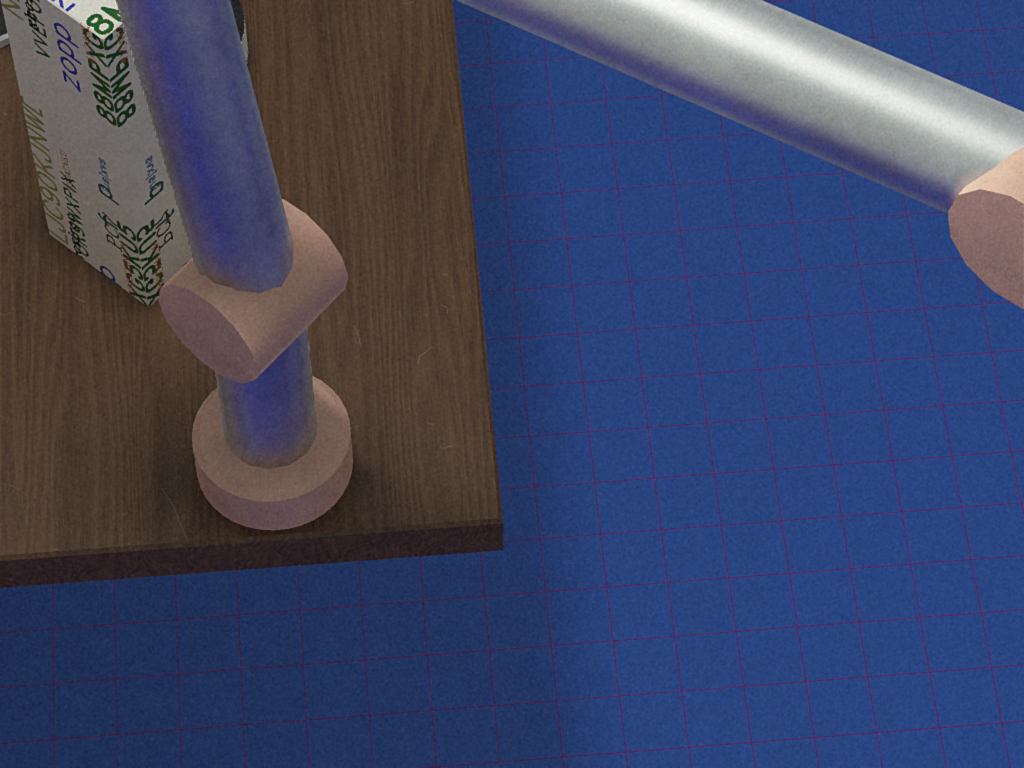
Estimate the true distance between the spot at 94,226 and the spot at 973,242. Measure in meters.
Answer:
Approximately 0.59 metres.
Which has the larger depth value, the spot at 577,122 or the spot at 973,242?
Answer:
The spot at 577,122, I'd say.
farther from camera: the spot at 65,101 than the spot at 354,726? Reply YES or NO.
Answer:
NO.
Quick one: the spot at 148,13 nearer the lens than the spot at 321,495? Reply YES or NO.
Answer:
YES.
